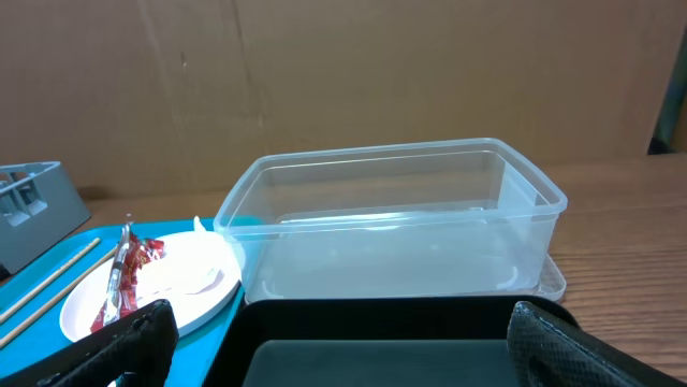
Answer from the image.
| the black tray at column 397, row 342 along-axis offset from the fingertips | 0.15 m |
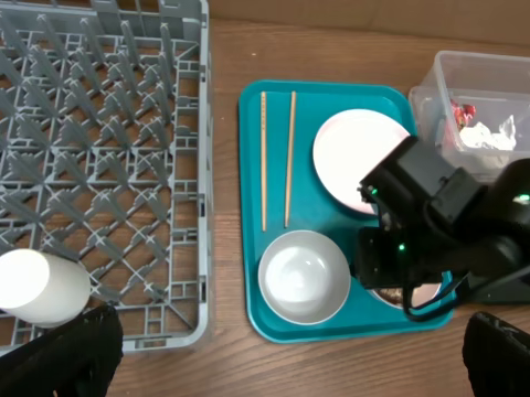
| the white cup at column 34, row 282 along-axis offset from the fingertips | 0.19 m |
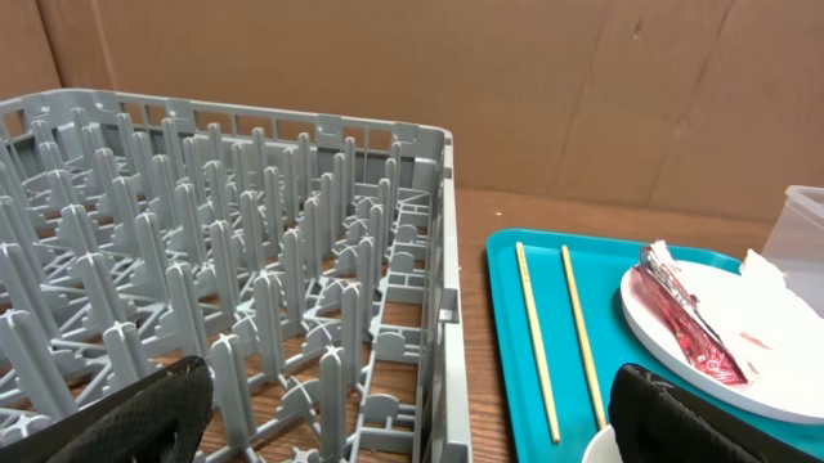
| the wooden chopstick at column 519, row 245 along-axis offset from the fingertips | 0.34 m |
